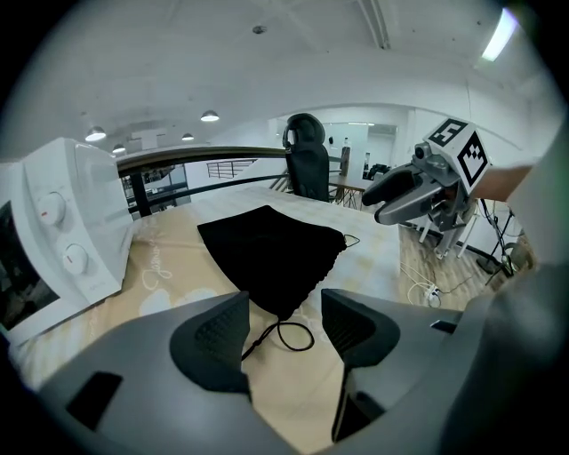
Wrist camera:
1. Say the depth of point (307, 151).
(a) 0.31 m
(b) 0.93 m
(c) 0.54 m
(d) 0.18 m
c
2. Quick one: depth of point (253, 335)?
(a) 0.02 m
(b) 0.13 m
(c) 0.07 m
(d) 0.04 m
b
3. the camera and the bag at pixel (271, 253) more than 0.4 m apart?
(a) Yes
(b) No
b
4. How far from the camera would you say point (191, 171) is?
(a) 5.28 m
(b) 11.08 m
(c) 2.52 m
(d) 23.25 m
a
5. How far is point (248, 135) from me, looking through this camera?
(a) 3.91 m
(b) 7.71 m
a
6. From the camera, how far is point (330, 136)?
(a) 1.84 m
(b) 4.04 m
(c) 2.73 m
b
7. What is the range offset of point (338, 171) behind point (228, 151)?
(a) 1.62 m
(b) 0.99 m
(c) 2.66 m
a
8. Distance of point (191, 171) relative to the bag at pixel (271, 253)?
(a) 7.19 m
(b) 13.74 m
a
